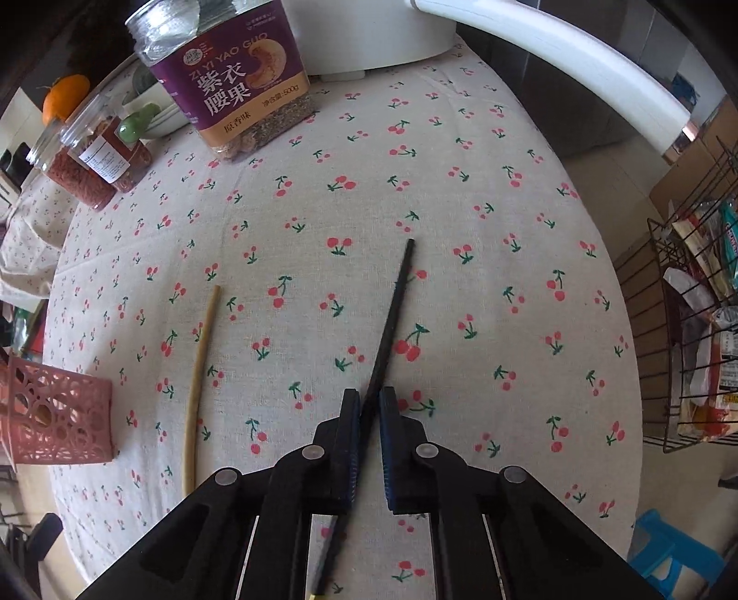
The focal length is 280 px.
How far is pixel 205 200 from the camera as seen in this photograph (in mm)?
172

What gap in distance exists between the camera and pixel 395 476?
0.072m

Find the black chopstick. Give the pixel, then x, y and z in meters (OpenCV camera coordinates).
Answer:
(392, 314), at (0.010, -0.005, 0.135)

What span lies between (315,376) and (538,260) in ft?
0.433

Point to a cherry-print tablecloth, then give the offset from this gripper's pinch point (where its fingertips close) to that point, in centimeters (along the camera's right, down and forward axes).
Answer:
[461, 194], offset (5.2, -11.2, 1.8)

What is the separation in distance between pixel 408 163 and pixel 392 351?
117 mm

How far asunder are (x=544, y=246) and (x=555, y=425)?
9.6 centimetres

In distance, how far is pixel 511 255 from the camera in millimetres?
135

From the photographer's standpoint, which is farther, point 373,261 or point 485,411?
point 373,261

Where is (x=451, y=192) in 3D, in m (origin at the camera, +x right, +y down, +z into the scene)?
(0.047, -0.077, 0.148)

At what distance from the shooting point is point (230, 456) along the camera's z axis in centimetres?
12.6

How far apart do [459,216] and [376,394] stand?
0.104m

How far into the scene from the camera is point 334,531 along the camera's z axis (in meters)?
0.111

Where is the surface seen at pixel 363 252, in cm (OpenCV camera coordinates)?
(-0.4, -3.8, 14.5)

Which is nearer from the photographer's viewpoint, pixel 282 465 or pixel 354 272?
pixel 282 465

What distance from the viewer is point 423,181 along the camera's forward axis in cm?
15.2

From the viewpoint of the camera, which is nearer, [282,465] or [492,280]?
[282,465]

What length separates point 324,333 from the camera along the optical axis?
0.137 m

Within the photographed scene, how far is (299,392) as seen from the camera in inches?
5.18
